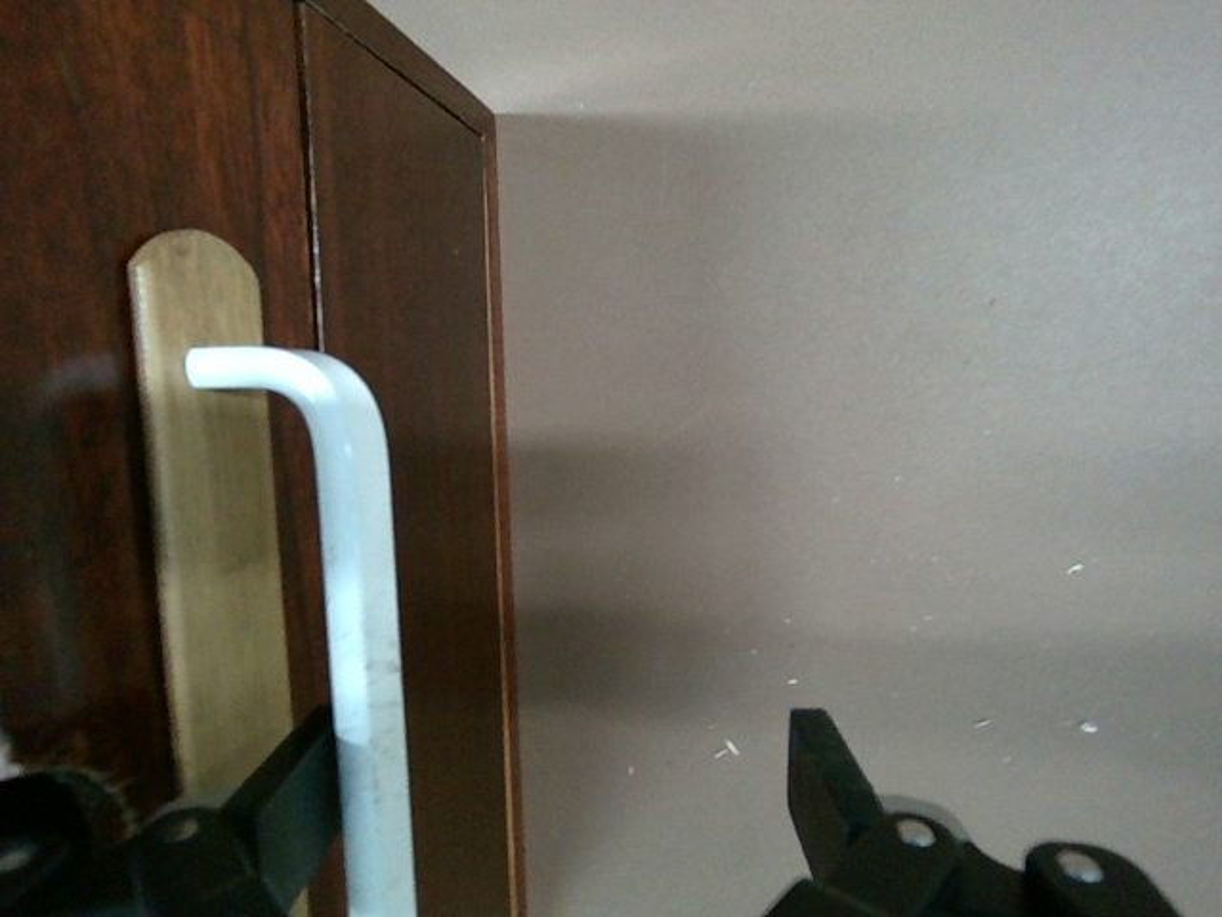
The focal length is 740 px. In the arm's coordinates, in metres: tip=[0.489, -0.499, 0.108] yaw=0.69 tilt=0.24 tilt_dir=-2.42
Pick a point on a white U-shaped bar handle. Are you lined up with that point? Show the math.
White U-shaped bar handle: at (359, 633)
Where the gripper would land: (662, 604)
Error right in the image: about -0.022 m
Error up in the image: about 0.039 m, ignoring height (the point only appears below the landing spot because of the viewpoint)
Image right, in the arm's axes = (cos(yaw), sin(yaw)) = (cos(0.69), sin(0.69)) = (0.771, 0.637)
Image up, in the arm's axes = (-sin(yaw), cos(yaw)) = (-0.637, 0.771)
Move = error right * image right + error up * image up = -0.022 * (0.771, 0.637) + 0.039 * (-0.637, 0.771) = (-0.042, 0.016) m
Target = tip + move = (0.489, -0.499) + (-0.042, 0.016) = (0.447, -0.483) m
Length of the move = sqrt((-0.042)^2 + 0.016^2) = 0.045 m
Lined up (within 0.02 m)? 0.045 >= 0.02, so no
